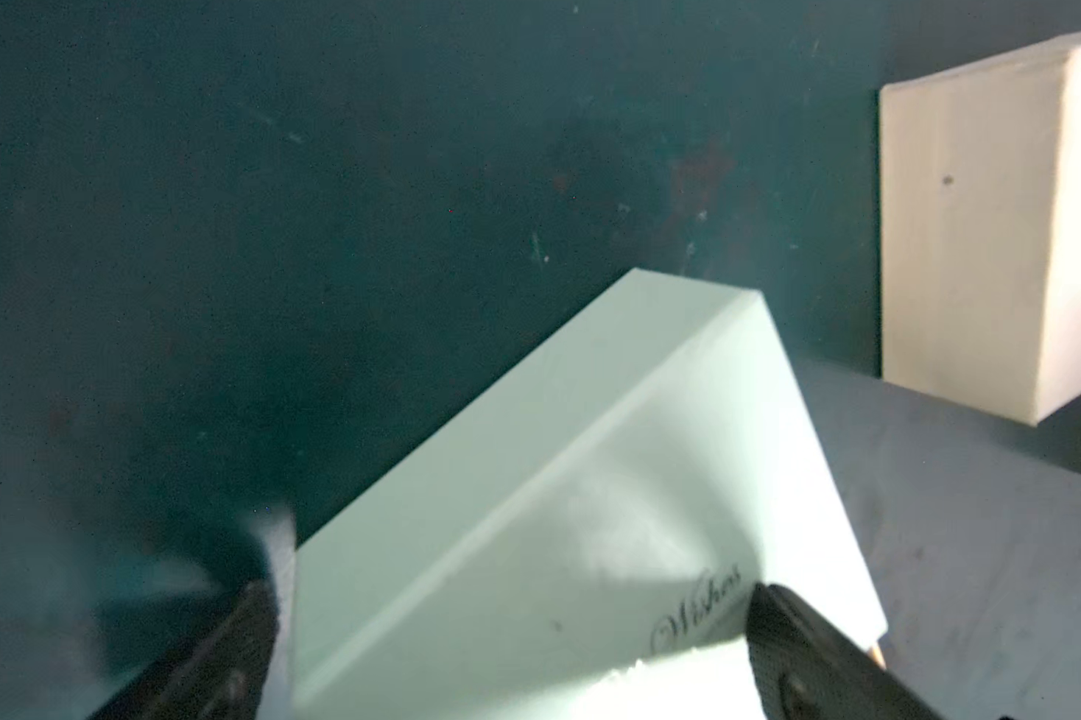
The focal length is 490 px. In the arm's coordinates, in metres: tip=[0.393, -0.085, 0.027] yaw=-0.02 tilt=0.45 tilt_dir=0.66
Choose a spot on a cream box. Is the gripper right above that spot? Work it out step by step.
Cream box: pixel (977, 237)
Where the gripper would land: (514, 618)
Offset right in the image ≈ 0.116 m
Offset up in the image ≈ 0.067 m
Image right, in the arm's axes = (cos(yaw), sin(yaw)) = (cos(-0.02), sin(-0.02)) = (1.000, -0.020)
Image up, in the arm's axes = (-sin(yaw), cos(yaw)) = (0.020, 1.000)
Move = offset right × image right + offset up × image up = 0.116 × (1.000, -0.020) + 0.067 × (0.020, 1.000) = (0.117, 0.065) m
Goal = tip + move = (0.393, -0.085) + (0.117, 0.065) = (0.510, -0.020) m
Length of the move = √(0.117² + 0.065²) = 0.134 m
Lined up (within 0.02 m)? 0.134 ≥ 0.02, so no
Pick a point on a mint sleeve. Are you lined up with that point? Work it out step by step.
Mint sleeve: pixel (539, 520)
Where the gripper would land: (514, 618)
Offset right in the image ≈ -0.002 m
Offset up in the image ≈ 0.027 m
Image right, in the arm's axes = (cos(yaw), sin(yaw)) = (cos(-0.02), sin(-0.02)) = (1.000, -0.020)
Image up, in the arm's axes = (-sin(yaw), cos(yaw)) = (0.020, 1.000)
Move = offset right × image right + offset up × image up = -0.002 × (1.000, -0.020) + 0.027 × (0.020, 1.000) = (-0.001, 0.027) m
Goal = tip + move = (0.393, -0.085) + (-0.001, 0.027) = (0.392, -0.058) m
Length of the move = √((-0.001)² + 0.027²) = 0.027 m
Lined up (within 0.02 m)? 0.027 ≥ 0.02, so no
